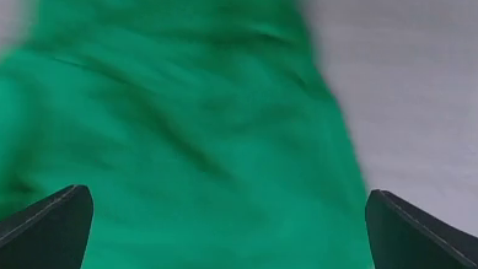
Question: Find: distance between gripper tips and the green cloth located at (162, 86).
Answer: 17.2 cm

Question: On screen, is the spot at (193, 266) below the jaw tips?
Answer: yes

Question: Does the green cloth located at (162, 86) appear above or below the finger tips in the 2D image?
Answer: above

